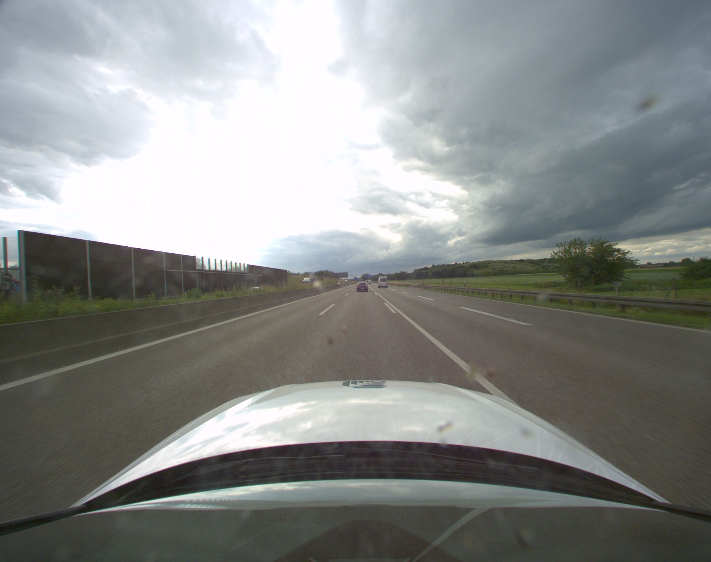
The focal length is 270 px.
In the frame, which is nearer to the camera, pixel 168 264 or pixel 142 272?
pixel 142 272

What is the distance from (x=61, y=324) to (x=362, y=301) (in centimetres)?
1659

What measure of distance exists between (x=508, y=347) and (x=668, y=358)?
2.59 metres

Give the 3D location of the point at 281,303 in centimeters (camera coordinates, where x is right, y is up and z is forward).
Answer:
(-608, -179, 2049)

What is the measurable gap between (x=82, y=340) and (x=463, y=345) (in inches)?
346

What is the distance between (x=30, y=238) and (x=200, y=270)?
2264cm

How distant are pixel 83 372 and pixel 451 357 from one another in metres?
6.89

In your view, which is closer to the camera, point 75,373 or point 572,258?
point 75,373

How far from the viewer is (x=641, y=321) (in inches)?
343

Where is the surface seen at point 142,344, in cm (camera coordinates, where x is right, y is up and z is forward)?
(-589, -173, 720)

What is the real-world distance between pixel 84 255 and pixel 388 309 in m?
31.3

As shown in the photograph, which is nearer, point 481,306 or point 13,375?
point 13,375

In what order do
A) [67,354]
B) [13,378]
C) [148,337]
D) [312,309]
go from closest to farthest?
[13,378] → [67,354] → [148,337] → [312,309]

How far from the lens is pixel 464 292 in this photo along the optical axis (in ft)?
89.5

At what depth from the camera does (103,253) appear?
28033 millimetres

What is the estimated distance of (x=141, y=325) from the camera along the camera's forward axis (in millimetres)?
7703

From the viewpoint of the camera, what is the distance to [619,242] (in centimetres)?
3970

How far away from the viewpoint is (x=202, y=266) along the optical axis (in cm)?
4544

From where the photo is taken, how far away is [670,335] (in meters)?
6.54

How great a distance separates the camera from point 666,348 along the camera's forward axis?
5.44 meters

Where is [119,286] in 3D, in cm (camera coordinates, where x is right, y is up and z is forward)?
(-2701, -73, 2985)

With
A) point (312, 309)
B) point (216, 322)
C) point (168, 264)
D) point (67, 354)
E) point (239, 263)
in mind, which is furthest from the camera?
point (239, 263)

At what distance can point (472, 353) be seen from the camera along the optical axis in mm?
5580
